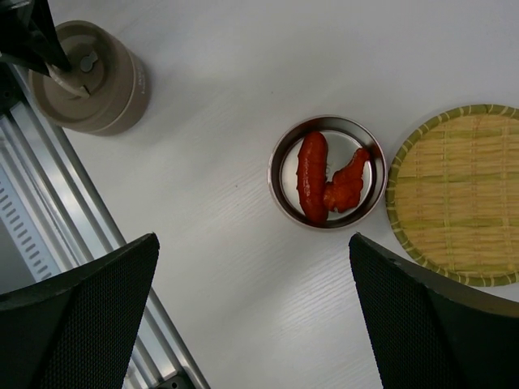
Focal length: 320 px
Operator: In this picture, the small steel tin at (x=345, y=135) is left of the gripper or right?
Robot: Right
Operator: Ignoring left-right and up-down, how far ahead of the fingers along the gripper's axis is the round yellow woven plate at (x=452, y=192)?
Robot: 13.1 cm
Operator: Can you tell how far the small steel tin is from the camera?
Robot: 33.8 cm
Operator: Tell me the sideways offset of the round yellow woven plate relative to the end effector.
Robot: 20.3 cm right
